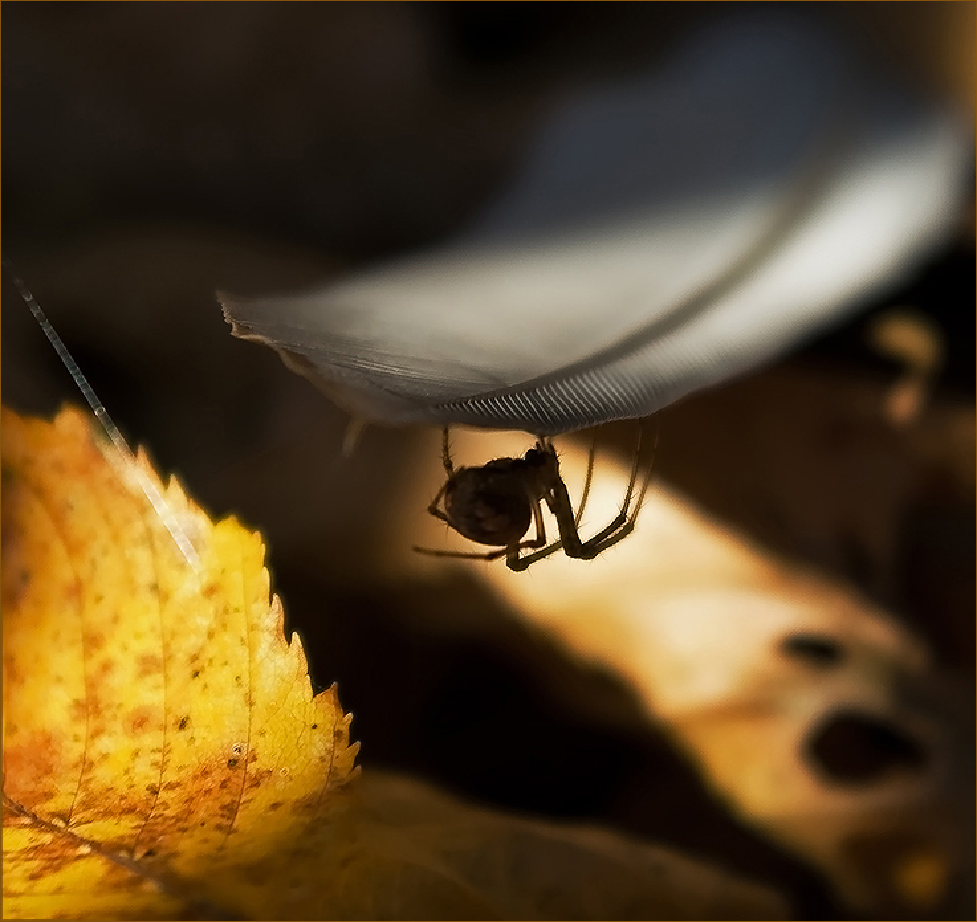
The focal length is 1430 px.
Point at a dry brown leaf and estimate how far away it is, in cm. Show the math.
Location: (740, 676)
Opposite edges: (434, 437), (963, 847)
Apparent span = √((963 - 434)² + (847 - 437)²) = 669 px
True span ≈ 3.1 cm
Distance = focal length · true span / apparent span = 1430 · 3.1 / 669 = 6.6 cm
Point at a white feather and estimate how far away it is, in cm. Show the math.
Location: (644, 245)
Opposite edges: (321, 383), (947, 118)
Apparent span = √((947 - 321)² + (383 - 118)²) = 680 px
True span ≈ 3.6 cm
Distance = focal length · true span / apparent span = 1430 · 3.6 / 680 = 7.6 cm
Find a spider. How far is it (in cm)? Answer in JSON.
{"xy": [517, 506], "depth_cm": 5.6}
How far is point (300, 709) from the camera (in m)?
0.050
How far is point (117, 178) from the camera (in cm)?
8.4
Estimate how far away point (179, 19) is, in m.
0.086
